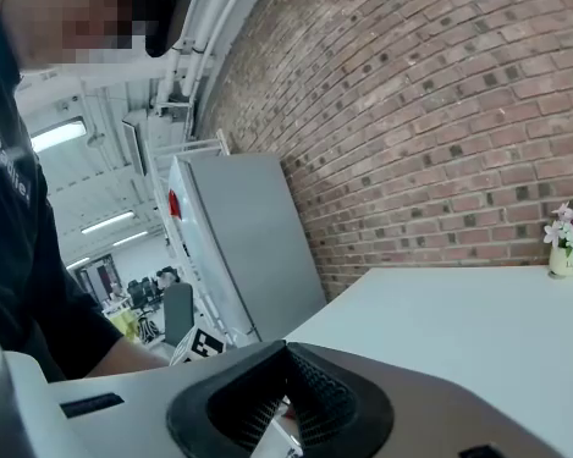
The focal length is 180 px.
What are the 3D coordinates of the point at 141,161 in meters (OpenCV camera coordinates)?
(-1.876, -0.915, 2.016)

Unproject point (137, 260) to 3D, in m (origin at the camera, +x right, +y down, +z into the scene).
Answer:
(-3.340, 0.638, 3.459)

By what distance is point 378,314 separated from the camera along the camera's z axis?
501mm

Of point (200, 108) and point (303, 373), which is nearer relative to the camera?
point (303, 373)

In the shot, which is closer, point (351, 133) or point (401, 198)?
point (401, 198)

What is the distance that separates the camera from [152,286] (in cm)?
353.0

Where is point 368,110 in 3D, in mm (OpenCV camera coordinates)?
(319, -475, 645)

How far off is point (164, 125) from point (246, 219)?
1718 mm

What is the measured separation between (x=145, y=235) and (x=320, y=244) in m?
4.305

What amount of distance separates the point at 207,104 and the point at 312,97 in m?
1.388

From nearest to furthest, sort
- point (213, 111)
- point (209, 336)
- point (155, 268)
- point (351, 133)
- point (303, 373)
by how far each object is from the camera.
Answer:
point (303, 373) < point (209, 336) < point (351, 133) < point (213, 111) < point (155, 268)

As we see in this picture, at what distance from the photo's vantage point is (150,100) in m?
1.551

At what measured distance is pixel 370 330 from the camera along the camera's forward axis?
1.466ft

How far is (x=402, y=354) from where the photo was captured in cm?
32.2

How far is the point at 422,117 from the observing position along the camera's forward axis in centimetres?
51.0

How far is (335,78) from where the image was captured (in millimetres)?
691

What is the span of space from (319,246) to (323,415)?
1.032 metres

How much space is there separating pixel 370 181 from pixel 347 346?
631mm

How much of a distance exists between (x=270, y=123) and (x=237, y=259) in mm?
840

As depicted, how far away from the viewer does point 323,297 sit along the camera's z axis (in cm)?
110.4

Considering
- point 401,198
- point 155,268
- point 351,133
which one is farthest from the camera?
point 155,268

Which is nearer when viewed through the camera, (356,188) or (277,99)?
(356,188)

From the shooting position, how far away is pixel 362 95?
63.8 centimetres
